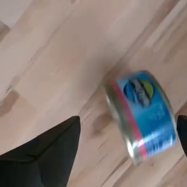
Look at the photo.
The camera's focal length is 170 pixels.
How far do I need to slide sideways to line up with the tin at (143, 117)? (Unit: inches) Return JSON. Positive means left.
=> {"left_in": -0.5}
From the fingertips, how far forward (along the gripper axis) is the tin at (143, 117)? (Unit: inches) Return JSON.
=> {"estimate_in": 1.3}
